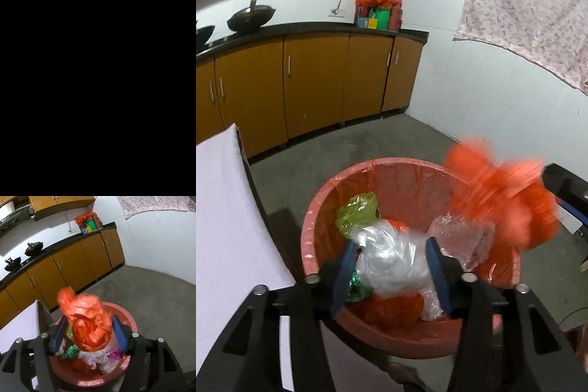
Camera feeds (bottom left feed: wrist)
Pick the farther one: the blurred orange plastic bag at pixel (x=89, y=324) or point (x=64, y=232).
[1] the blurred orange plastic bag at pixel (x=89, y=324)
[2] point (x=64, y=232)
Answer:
2
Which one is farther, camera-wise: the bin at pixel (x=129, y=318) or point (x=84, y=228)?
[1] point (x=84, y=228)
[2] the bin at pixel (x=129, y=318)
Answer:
1
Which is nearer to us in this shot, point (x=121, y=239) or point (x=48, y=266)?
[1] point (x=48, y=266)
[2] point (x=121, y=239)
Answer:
1
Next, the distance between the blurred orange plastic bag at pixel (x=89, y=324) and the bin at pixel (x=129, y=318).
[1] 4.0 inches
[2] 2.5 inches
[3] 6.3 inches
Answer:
3
